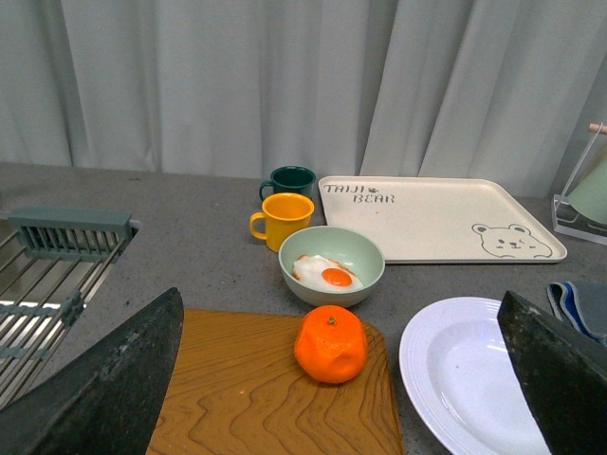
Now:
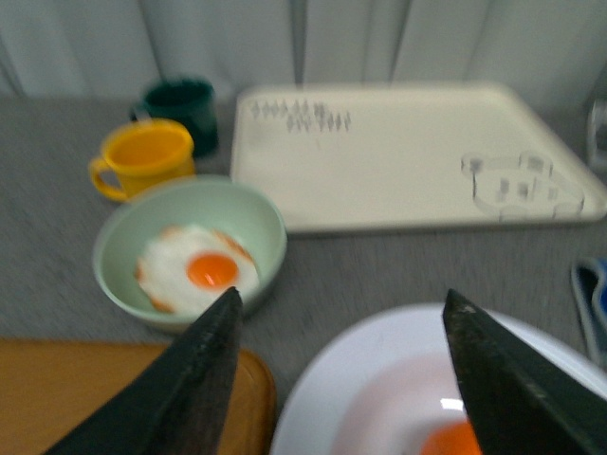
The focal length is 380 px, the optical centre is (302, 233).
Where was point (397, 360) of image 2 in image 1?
[453, 323]
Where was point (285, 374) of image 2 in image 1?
[388, 335]
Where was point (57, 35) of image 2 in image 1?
[199, 137]
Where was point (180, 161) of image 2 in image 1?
[307, 216]
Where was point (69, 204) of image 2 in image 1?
[223, 242]
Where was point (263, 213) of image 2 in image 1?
[363, 247]
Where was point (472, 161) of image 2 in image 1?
[479, 228]
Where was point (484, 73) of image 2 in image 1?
[480, 172]
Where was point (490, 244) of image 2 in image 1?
[496, 275]
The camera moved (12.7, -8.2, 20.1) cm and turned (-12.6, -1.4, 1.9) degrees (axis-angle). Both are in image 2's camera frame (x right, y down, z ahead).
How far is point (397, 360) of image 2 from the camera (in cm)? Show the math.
Match in image 1: (453, 323)
Lens distortion: small
Corrected for the turn = (453, 323) rotated by (12.6, 1.4, -1.9) degrees = (461, 233)
Shift in y = 233 - 360 = -127 px
Pixels from centre = 233 - 233 = 0 px
Depth = (focal length × move down - pixels from centre × move ahead) / shift = (380 × (-8.2) - 0 × 20.1) / (-127) = (-3116 - 0) / (-127) = -3116 / (-127) = 24.5 cm
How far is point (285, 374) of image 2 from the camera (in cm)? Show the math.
Match in image 1: (388, 335)
Lens distortion: small
Corrected for the turn = (388, 335) rotated by (12.6, 1.4, -1.9) degrees = (397, 246)
Shift in y = 246 - 374 = -128 px
Pixels from centre = 246 - 233 = 13 px
Depth = (focal length × move down - pixels from centre × move ahead) / shift = (380 × (-8.2) - 13 × 20.1) / (-128) = (-3116 - 261.3) / (-128) = -3377.3 / (-128) = 26.4 cm
